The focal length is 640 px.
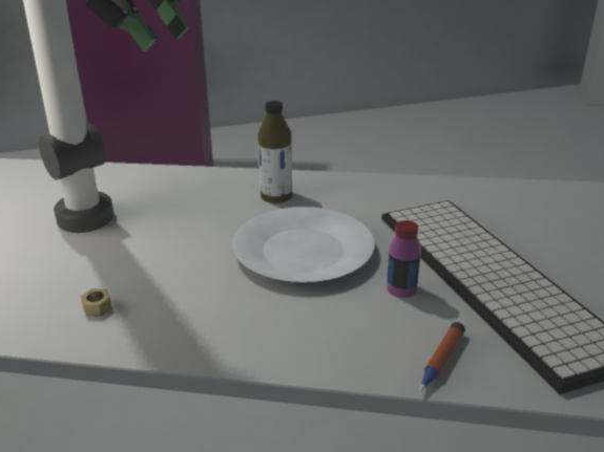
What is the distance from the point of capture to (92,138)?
1.04 meters

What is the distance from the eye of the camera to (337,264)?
0.99m

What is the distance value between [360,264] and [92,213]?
0.46 metres

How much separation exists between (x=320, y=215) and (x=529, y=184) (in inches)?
16.22

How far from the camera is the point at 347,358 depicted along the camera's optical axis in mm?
818

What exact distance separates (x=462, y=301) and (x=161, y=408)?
3.836ft

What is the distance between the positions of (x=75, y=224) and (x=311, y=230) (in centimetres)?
40.3

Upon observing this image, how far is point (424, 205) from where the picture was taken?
1.13 m

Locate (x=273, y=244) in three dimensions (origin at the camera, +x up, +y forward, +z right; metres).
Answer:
(-0.031, 1.041, -0.046)

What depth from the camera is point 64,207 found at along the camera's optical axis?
3.582 ft

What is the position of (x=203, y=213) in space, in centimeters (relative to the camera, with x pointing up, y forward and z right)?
(2.3, 114.0, -17.7)

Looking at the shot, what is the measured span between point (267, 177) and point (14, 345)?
20.24 inches

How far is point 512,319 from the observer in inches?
33.84

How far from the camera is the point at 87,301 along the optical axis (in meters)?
0.88

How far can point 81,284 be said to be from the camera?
0.95m

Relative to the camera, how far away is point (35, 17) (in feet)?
2.98

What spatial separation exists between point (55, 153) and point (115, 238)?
0.17 metres

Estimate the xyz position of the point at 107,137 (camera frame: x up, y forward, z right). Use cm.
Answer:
(34.7, 246.7, -76.2)
